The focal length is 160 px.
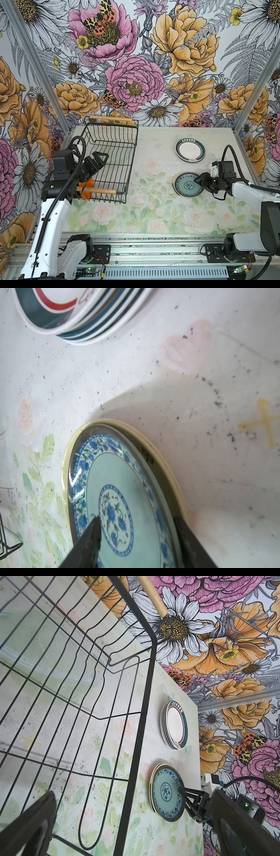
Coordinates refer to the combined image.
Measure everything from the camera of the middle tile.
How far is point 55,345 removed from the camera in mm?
206

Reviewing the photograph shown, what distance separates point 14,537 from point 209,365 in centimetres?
51.2

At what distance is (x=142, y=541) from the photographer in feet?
0.372

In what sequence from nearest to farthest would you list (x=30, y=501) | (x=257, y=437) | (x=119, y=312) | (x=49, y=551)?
(x=257, y=437) < (x=119, y=312) < (x=49, y=551) < (x=30, y=501)

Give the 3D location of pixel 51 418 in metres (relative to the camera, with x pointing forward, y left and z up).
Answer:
(0.221, 0.126, 0.012)

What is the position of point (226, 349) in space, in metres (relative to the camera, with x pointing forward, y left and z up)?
(0.100, -0.053, 0.045)

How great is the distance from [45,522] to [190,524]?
10.01 inches

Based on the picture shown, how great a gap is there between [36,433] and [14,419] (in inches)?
3.54

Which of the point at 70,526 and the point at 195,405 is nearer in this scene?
the point at 195,405

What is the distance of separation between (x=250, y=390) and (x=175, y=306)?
0.075 m

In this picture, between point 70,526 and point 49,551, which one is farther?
point 49,551

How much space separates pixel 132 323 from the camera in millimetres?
137

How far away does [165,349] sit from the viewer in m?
0.122

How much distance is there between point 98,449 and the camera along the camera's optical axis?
0.138 m

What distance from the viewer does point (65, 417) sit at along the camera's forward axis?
20.3 cm

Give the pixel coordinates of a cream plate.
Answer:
[166, 472]

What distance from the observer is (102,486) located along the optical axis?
0.468 feet

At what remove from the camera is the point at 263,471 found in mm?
92
